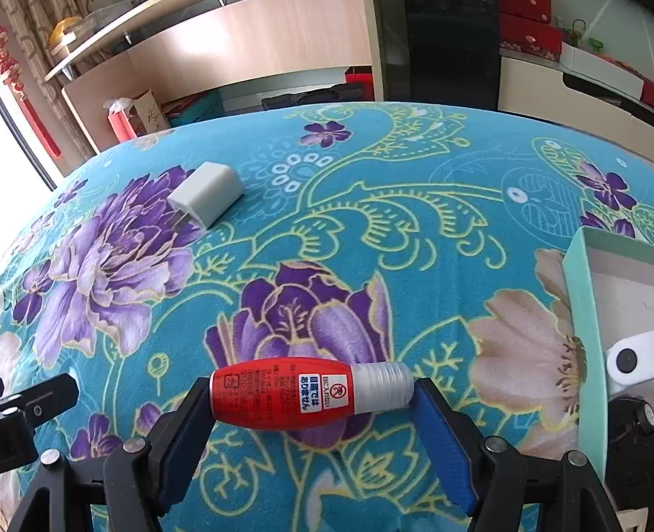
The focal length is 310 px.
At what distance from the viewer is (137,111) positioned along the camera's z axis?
1009mm

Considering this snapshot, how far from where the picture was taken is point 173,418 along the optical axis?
0.079 metres

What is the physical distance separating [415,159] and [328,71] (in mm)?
1356

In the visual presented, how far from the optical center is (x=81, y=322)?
6.56 inches

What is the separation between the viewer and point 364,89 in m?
1.141

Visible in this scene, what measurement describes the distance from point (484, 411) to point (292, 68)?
1.404m

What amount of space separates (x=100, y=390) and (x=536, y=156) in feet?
1.132

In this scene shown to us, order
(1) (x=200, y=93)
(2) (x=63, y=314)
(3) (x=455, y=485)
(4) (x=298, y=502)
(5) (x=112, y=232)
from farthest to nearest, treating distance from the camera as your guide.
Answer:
(1) (x=200, y=93) → (5) (x=112, y=232) → (2) (x=63, y=314) → (4) (x=298, y=502) → (3) (x=455, y=485)

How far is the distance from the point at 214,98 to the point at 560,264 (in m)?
1.720

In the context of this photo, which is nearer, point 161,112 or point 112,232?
point 112,232

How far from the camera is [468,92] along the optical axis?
3.015 ft

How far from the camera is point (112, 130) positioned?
42.98 inches

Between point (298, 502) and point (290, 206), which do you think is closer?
point (298, 502)

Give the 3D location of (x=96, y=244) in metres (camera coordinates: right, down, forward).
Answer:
(-0.203, -0.025, 0.220)

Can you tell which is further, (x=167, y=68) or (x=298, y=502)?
(x=167, y=68)

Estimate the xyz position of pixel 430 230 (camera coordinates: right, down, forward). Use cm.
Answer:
(5.9, -2.1, 17.0)

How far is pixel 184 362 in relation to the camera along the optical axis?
139 millimetres

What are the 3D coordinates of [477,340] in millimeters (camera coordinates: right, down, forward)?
(68, 32, 126)

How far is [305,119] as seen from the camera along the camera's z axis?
0.270m

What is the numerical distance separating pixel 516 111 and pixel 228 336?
1277mm

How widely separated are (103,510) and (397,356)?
16.6 centimetres

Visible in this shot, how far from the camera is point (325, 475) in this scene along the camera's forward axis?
99 millimetres

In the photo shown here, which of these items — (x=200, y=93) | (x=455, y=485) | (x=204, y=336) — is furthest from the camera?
(x=200, y=93)
